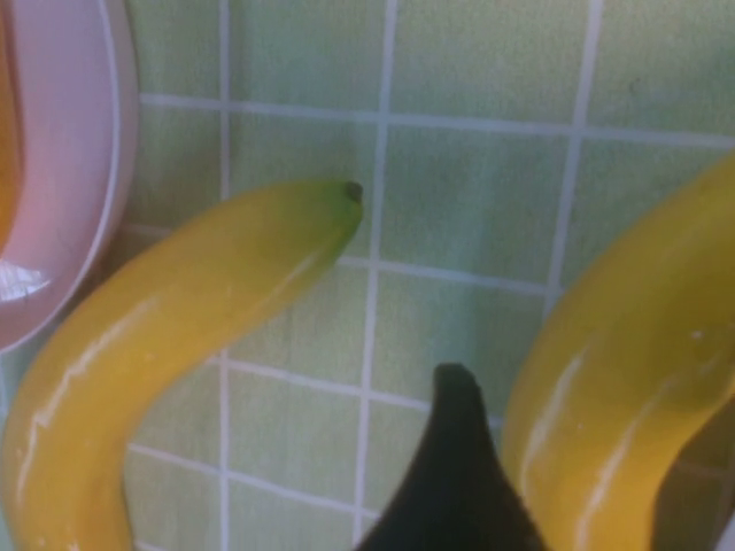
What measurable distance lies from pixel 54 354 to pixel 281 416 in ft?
0.225

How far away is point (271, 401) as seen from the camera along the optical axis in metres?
0.220

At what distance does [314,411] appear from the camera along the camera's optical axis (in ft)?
0.706

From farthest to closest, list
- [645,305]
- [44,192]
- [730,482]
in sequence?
[44,192]
[730,482]
[645,305]

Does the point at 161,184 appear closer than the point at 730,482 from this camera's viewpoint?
No

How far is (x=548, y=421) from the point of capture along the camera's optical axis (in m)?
0.153

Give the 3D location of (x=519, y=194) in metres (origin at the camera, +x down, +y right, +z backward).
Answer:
(-0.024, 0.039, -0.175)

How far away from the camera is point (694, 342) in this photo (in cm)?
13.8

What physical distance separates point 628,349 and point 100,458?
154 millimetres

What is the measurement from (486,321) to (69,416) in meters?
0.120

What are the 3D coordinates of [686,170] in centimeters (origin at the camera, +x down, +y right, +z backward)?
(-2.7, 7.3, -16.0)

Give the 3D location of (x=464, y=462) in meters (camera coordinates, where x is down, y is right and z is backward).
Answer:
(0.021, 0.012, -0.084)

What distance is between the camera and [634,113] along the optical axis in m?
0.161

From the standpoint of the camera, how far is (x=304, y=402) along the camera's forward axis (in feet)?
0.707

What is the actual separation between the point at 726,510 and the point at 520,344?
6.4 cm

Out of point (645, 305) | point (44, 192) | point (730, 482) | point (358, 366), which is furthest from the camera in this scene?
point (44, 192)

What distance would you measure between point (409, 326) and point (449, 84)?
6.6cm

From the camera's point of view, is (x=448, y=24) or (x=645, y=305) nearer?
(x=645, y=305)

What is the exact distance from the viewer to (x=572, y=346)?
0.488ft

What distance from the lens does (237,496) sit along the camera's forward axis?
235 millimetres

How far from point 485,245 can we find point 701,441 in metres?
0.072

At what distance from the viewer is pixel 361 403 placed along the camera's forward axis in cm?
20.8

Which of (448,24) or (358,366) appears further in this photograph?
(358,366)
